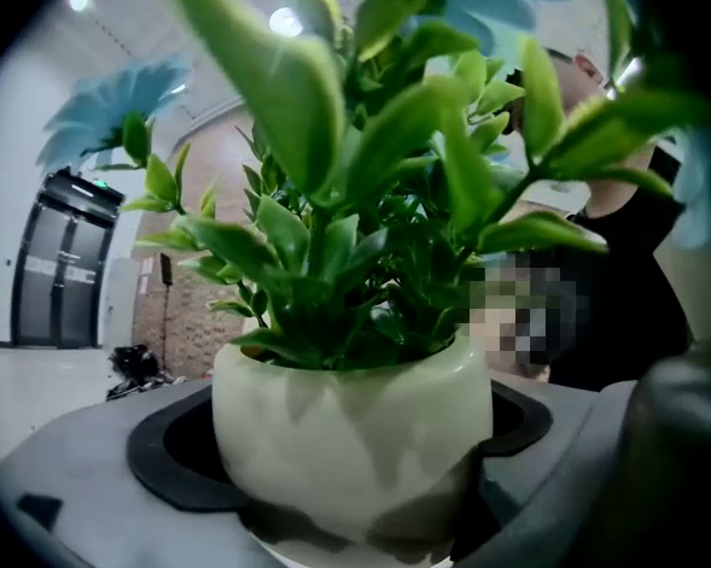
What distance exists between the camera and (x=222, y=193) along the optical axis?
2085 millimetres

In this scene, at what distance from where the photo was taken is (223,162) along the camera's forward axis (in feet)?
7.313

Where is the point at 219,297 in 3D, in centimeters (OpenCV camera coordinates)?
(-156.0, 14.9, 180.1)

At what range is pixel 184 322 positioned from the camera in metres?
1.819

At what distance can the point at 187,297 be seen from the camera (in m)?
1.874

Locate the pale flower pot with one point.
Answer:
[353, 444]

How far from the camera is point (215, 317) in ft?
5.791

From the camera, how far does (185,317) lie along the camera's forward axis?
1829mm

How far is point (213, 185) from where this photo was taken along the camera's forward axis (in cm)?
216.1

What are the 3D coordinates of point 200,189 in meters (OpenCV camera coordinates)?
(-2.440, -1.512, 2.193)

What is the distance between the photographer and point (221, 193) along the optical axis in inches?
82.21
